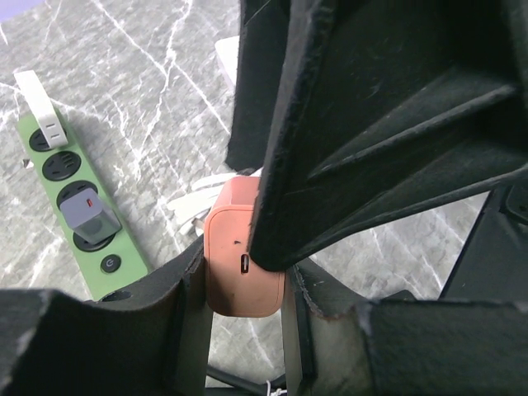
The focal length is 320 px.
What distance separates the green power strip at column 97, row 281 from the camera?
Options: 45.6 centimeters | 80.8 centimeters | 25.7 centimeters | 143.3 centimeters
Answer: 25.7 centimeters
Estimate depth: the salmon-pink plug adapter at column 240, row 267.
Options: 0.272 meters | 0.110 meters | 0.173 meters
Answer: 0.110 meters
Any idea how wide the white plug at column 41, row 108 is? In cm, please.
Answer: 1.8 centimeters.
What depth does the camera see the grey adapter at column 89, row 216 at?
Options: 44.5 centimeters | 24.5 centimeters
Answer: 24.5 centimeters
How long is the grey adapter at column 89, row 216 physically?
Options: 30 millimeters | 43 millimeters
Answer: 43 millimeters
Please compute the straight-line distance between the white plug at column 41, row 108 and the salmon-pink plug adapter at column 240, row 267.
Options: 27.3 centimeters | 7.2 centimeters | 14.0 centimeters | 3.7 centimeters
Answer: 27.3 centimeters
